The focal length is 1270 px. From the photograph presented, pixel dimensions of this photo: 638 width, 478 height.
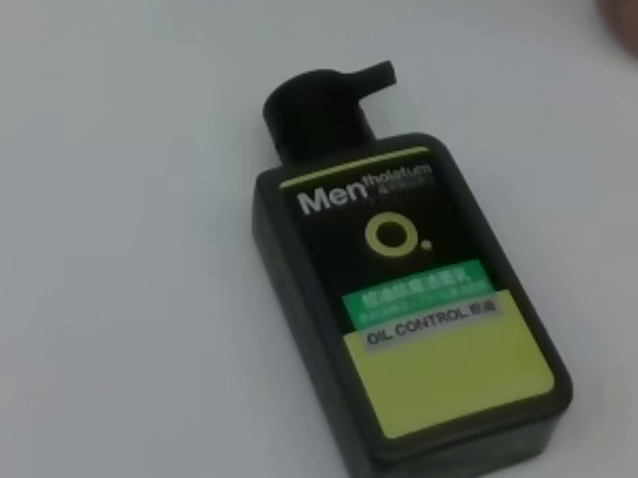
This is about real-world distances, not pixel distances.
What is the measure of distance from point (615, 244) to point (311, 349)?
0.122 meters

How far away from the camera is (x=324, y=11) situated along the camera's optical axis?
49.9 cm

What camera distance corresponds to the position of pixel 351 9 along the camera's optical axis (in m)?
0.501

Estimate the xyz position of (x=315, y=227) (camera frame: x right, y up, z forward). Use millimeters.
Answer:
(-1, 4, 396)

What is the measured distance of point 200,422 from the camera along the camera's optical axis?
0.399m

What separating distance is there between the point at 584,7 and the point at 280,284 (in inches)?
7.34

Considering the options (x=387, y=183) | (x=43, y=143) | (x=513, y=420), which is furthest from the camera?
(x=43, y=143)

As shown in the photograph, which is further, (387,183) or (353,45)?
(353,45)

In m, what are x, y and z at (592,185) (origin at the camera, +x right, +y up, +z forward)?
(0.097, 0.019, 0.463)

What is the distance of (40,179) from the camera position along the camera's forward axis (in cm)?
44.4

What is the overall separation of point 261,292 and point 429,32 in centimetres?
13.6

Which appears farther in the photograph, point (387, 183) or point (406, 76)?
point (406, 76)

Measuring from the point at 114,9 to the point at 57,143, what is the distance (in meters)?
0.069

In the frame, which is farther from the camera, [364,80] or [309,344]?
[364,80]

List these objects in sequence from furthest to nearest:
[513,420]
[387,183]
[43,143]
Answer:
[43,143]
[387,183]
[513,420]

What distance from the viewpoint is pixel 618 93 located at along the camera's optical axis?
19.18 inches

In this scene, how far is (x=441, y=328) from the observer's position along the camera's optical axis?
1.252 ft

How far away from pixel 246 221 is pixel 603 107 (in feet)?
0.469

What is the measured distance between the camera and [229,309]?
0.422 m

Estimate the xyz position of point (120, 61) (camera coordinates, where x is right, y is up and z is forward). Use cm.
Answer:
(-7.5, 6.7, 47.7)

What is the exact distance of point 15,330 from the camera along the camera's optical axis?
1.350 ft

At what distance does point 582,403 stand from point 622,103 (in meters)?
0.127

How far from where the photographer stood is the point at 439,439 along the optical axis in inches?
14.39
